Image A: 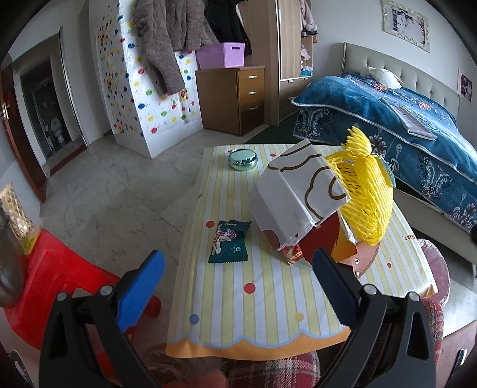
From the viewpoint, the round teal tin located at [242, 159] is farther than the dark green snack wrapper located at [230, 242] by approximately 14.7 centimetres.
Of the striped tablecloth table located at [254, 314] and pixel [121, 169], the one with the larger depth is pixel [121, 169].
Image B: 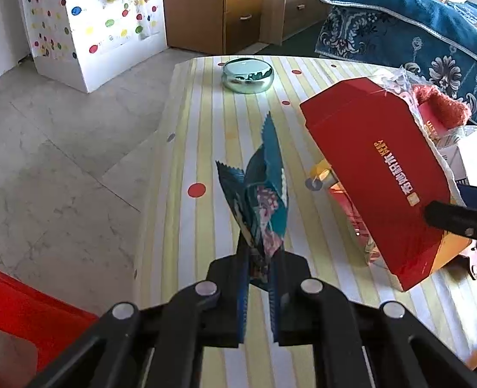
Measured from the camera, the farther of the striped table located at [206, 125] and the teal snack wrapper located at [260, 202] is the striped table.
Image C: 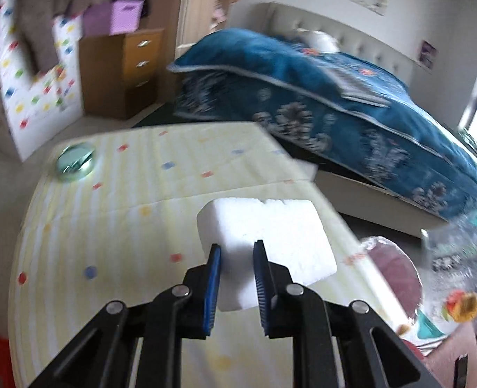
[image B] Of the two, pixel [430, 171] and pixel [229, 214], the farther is pixel [229, 214].
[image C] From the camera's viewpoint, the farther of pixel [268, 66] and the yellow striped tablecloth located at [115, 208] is pixel [268, 66].
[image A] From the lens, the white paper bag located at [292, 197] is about 22.9 centimetres away.
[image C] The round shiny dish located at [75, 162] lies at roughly 24.2 centimetres from the camera.
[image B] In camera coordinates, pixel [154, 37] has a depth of 129.3 centimetres.
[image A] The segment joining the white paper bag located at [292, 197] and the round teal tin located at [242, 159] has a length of 21.0 centimetres.
